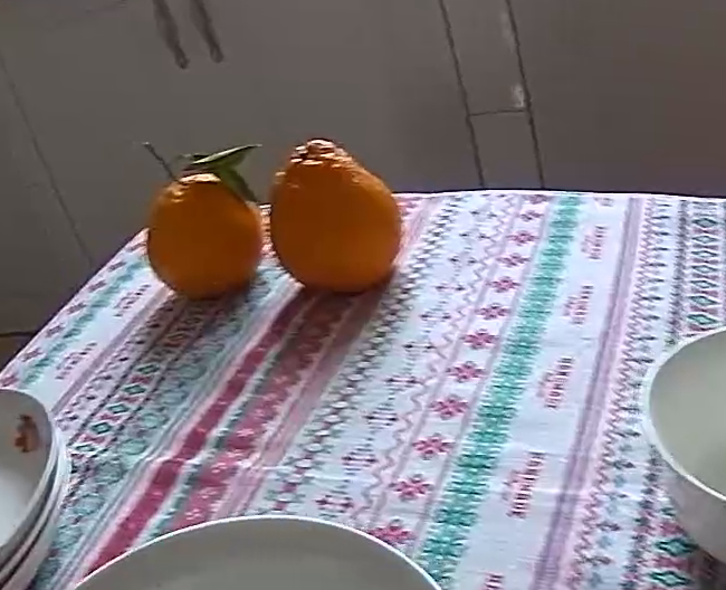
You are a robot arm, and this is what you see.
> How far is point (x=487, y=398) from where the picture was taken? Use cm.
39.7
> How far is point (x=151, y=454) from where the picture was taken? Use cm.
41.9
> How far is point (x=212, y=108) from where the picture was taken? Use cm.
123.7
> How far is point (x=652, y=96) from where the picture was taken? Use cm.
102.2
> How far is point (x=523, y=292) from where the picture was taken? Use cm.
47.5
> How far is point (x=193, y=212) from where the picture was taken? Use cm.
52.0
